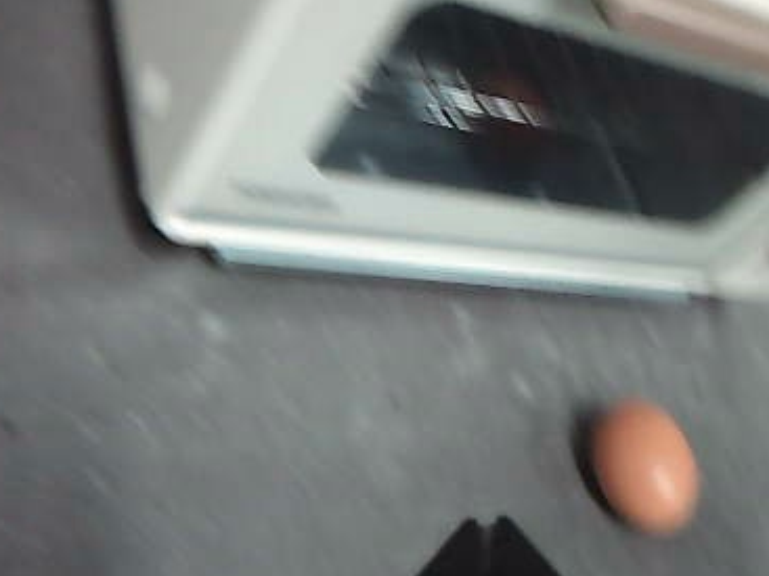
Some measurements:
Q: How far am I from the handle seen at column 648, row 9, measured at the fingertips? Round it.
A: around 8 in
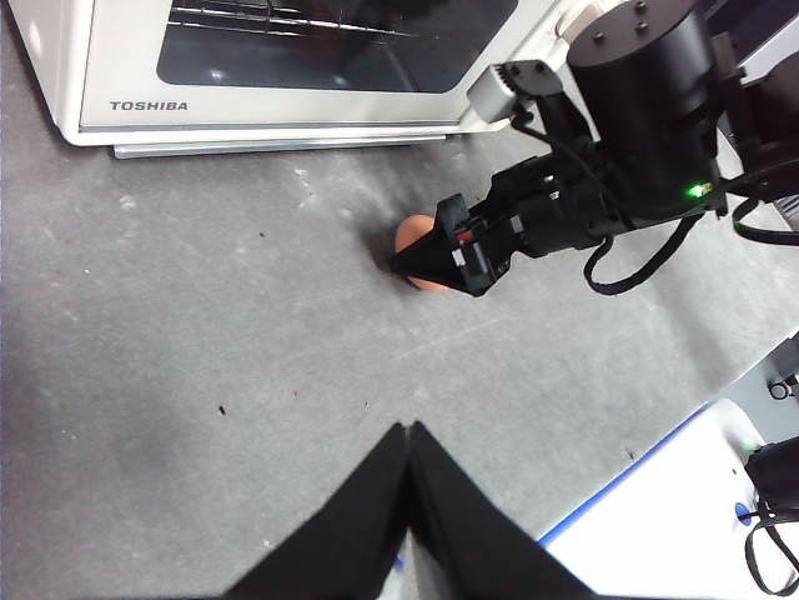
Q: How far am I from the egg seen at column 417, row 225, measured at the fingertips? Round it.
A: around 12 in
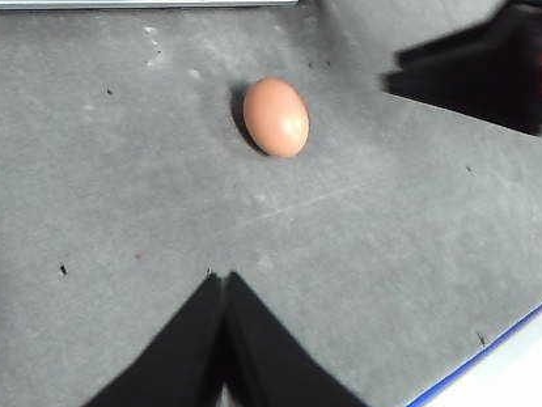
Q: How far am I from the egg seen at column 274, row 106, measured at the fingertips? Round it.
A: around 12 in
